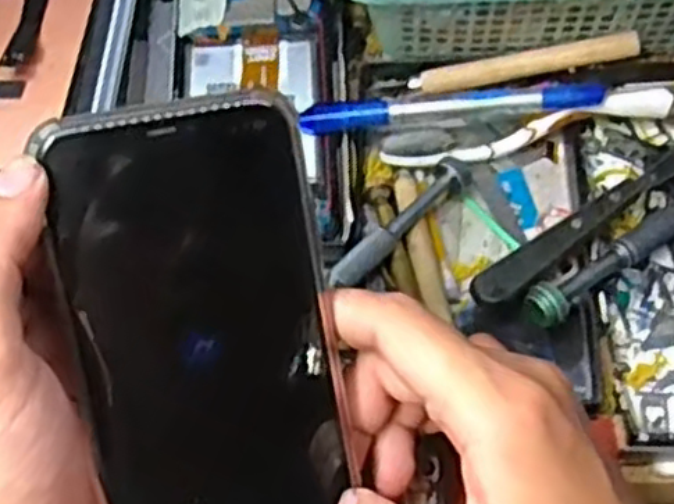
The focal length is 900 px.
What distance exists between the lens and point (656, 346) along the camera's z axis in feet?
1.198

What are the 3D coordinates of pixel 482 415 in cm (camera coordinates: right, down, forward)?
(4.0, 4.5, 24.5)

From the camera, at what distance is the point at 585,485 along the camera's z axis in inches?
9.60

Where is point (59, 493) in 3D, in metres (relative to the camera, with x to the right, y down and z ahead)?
(-0.071, 0.062, 0.233)

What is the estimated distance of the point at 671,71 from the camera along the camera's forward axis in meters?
0.427

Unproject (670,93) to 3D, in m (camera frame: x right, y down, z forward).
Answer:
(0.146, -0.069, 0.390)

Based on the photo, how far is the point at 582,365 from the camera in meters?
0.363

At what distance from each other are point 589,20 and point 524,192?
3.23 inches

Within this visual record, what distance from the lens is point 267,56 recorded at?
1.378ft

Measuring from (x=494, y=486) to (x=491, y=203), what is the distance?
186 mm

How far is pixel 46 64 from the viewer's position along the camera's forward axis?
0.377 m

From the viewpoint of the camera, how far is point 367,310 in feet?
0.889

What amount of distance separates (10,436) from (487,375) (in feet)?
0.409

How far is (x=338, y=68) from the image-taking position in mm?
424

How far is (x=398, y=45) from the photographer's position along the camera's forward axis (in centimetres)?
42.5

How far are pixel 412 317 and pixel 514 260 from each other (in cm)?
11.3
